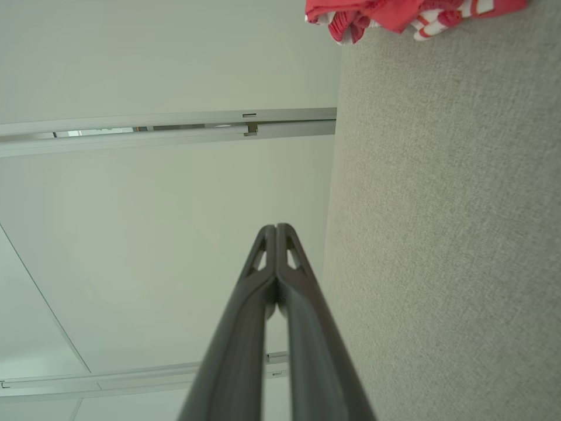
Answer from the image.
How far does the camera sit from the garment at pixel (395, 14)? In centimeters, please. 14.2cm
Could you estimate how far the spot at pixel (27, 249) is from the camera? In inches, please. 32.1in
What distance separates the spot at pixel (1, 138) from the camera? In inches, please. 25.6in
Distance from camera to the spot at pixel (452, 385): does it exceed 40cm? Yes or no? No
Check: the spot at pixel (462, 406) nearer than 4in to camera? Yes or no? No
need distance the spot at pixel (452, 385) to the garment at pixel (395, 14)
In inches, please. 9.2in
